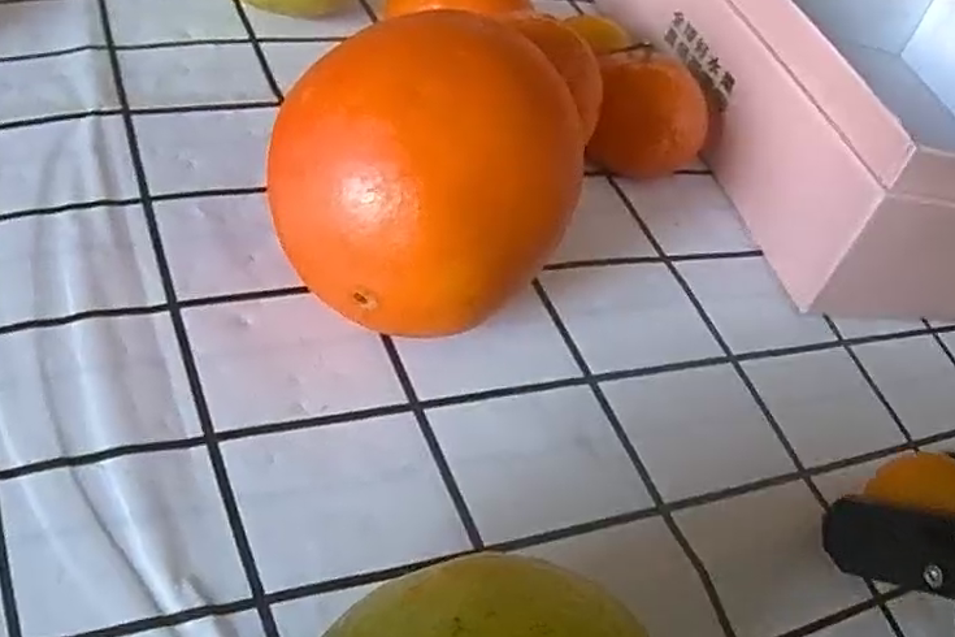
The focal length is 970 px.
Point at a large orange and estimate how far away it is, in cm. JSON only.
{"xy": [428, 147], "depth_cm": 18.3}
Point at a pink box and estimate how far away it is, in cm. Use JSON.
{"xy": [911, 154], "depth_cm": 22.7}
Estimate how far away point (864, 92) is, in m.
0.239
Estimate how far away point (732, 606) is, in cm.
20.7
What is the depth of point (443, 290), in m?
0.197
